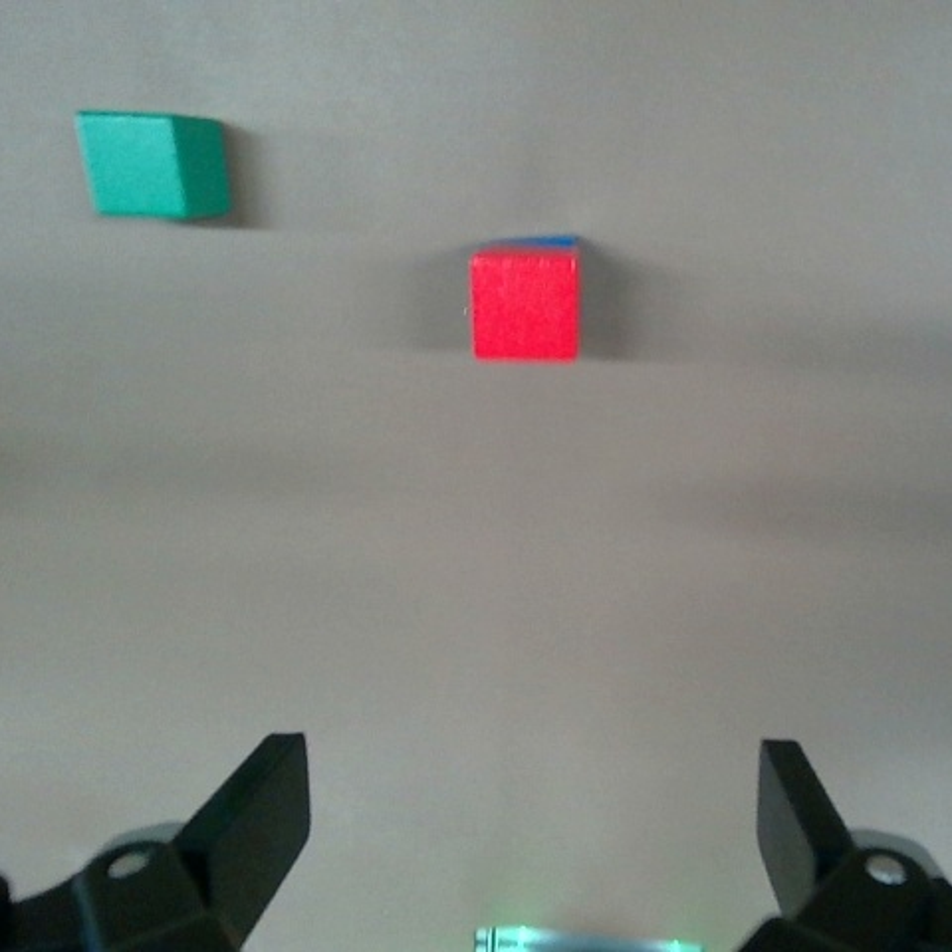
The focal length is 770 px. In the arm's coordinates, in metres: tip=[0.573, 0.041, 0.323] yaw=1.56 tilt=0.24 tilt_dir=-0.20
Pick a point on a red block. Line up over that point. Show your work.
Red block: at (528, 304)
Where the gripper would land: (592, 392)
Gap right in the image ≈ -0.027 m
Gap up in the image ≈ 0.065 m
Image right, in the arm's axes = (cos(yaw), sin(yaw)) = (cos(1.56), sin(1.56)) = (0.011, 1.000)
Image up, in the arm's axes = (-sin(yaw), cos(yaw)) = (-1.000, 0.011)
Move = gap right × image right + gap up × image up = -0.027 × (0.011, 1.000) + 0.065 × (-1.000, 0.011) = (-0.065, -0.026) m
Goal = tip + move = (0.573, 0.041) + (-0.065, -0.026) = (0.508, 0.015) m
Length of the move = √((-0.065)² + (-0.026)²) = 0.070 m
Lined up before the move (within 0.02 m)? 0.070 ≥ 0.02, so no
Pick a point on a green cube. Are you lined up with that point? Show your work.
Green cube: at (153, 165)
Where the gripper would land: (592, 392)
Gap right in the image ≈ -0.217 m
Gap up in the image ≈ 0.131 m
Image right, in the arm's axes = (cos(yaw), sin(yaw)) = (cos(1.56), sin(1.56)) = (0.011, 1.000)
Image up, in the arm's axes = (-sin(yaw), cos(yaw)) = (-1.000, 0.011)
Move = gap right × image right + gap up × image up = -0.217 × (0.011, 1.000) + 0.131 × (-1.000, 0.011) = (-0.133, -0.216) m
Goal = tip + move = (0.573, 0.041) + (-0.133, -0.216) = (0.440, -0.175) m
Length of the move = √((-0.133)² + (-0.216)²) = 0.254 m
Lined up (within 0.02 m)? 0.254 ≥ 0.02, so no
